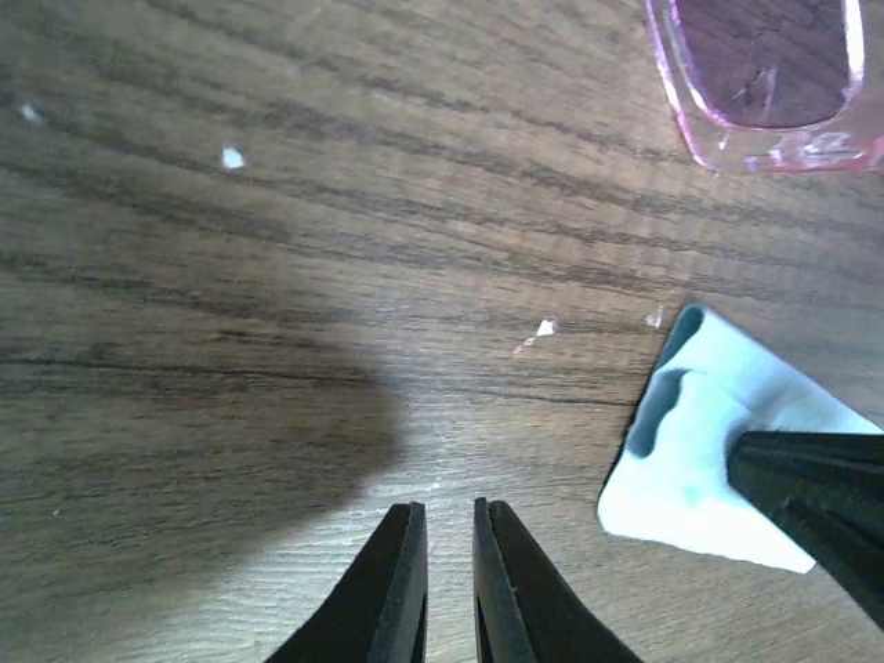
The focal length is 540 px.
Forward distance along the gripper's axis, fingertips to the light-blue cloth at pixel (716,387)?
55 mm

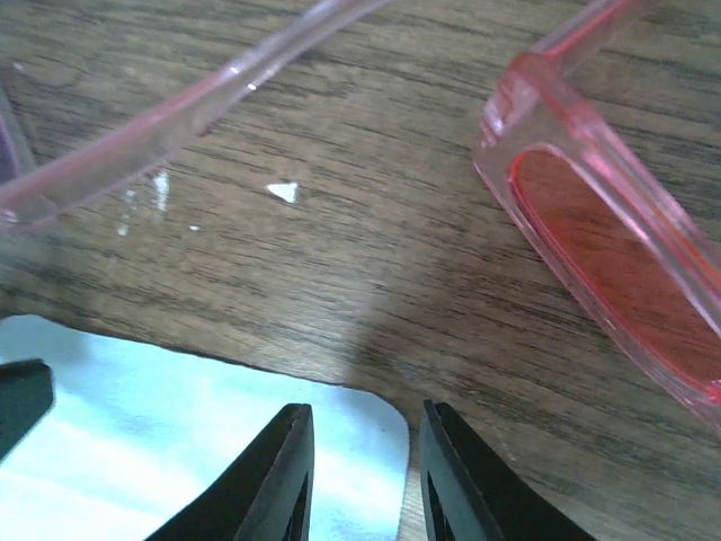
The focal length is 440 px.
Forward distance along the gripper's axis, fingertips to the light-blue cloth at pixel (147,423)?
24 mm

